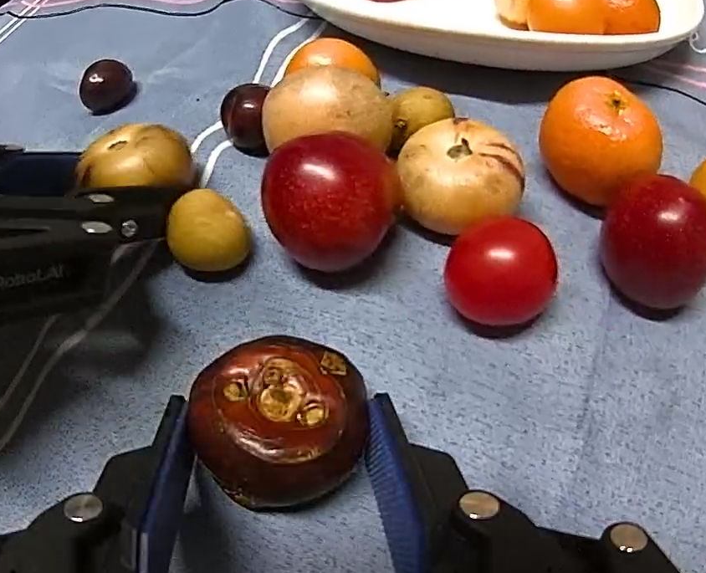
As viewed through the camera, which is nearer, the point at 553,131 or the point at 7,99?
the point at 553,131

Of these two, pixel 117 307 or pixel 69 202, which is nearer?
pixel 69 202

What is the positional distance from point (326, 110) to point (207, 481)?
0.376 feet

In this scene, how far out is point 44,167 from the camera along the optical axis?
161mm

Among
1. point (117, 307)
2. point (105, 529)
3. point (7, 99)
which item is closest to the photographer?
point (105, 529)

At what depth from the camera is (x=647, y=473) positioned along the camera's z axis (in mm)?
111

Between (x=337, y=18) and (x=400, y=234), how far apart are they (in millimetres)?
121

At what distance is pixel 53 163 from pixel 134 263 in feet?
0.170

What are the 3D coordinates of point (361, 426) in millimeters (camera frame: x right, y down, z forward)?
(2, 31, 110)

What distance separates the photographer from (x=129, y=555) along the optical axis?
2.51 inches

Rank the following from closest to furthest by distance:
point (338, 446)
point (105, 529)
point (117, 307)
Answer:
1. point (105, 529)
2. point (338, 446)
3. point (117, 307)

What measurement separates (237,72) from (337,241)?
0.147 meters

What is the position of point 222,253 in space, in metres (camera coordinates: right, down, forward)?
(-0.039, -0.010, 0.150)

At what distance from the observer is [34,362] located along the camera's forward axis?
0.144 metres

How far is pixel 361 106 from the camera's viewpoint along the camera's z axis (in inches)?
6.22

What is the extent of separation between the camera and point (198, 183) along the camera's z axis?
18.7 centimetres

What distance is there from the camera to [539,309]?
13.2 cm

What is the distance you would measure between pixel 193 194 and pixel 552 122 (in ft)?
0.395

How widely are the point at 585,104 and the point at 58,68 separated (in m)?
0.306

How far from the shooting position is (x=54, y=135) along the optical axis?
225mm

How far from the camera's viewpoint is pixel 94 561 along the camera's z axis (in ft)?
0.202

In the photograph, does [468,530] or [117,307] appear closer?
[468,530]

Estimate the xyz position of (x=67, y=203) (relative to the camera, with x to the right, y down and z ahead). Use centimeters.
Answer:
(-7.1, -2.1, 11.3)
